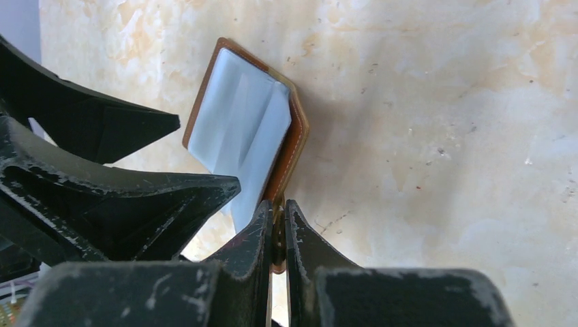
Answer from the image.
From where this photo was taken, how far away is pixel (364,109)?
1: 17 centimetres 2: 7 centimetres 3: 27 centimetres 4: 11 centimetres
Answer: 1
From where this photo was taken, how far away is pixel (462,173)?
1: 135 centimetres 2: 64 centimetres 3: 15 centimetres 4: 31 centimetres
Answer: 3
From where this photo was taken, how far away is pixel (80,154)?
1: 20 centimetres 2: 42 centimetres 3: 89 centimetres
Answer: 1
From where this photo was taken, how far away is pixel (492,172)?
1: 6 centimetres 2: 14 centimetres
Answer: 2
From where this photo was taken, how far away is pixel (129,185)?
1: 34 centimetres 2: 24 centimetres 3: 12 centimetres 4: 17 centimetres
Answer: 3
From where this photo was taken, how far away is pixel (270,167)?
1: 17 centimetres 2: 34 centimetres
Answer: 1
